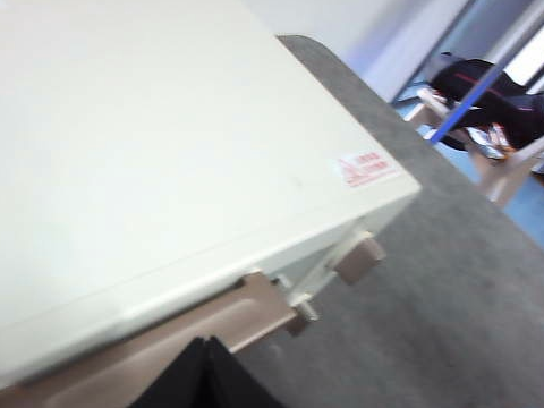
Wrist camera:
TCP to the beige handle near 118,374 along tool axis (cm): 5.1
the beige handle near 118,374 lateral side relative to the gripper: left
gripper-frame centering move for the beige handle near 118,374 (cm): 3.2 to the left and 3.5 down
